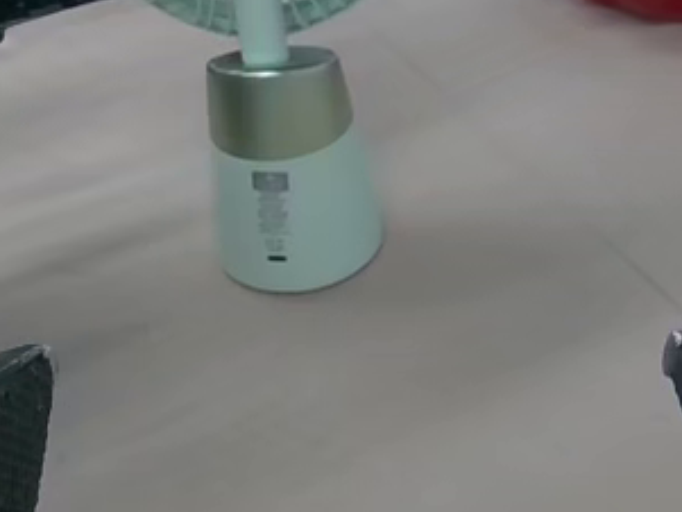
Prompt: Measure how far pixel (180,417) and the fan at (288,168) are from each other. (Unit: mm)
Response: 110mm.

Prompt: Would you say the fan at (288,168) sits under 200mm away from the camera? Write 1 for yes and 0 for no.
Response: 0

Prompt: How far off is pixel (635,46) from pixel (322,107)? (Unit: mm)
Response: 265mm.

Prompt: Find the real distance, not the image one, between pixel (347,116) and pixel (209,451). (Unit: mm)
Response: 150mm.

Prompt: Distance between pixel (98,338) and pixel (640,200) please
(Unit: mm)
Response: 258mm.

